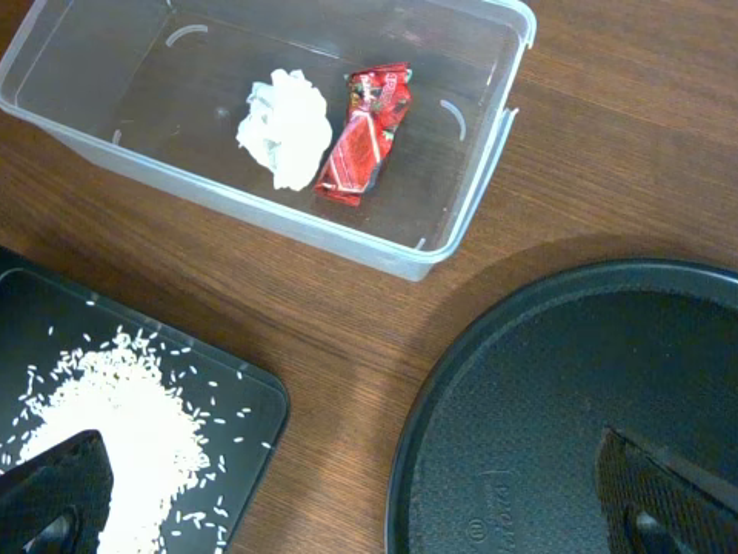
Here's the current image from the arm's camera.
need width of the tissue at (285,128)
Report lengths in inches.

2.7

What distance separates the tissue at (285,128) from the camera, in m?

0.368

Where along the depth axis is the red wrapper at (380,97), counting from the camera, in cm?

38.2

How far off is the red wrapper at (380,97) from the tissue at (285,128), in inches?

3.0

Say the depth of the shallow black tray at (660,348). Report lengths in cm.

35.2

